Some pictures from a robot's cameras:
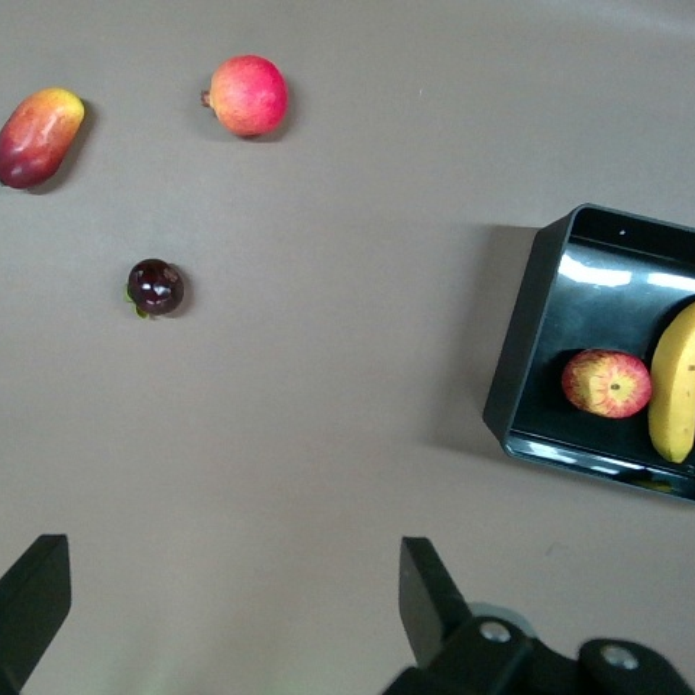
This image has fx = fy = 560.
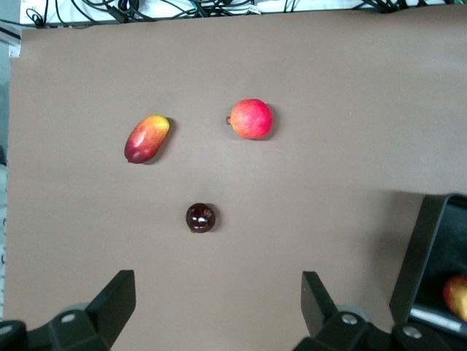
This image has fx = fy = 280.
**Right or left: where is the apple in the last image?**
right

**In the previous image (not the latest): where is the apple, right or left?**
right

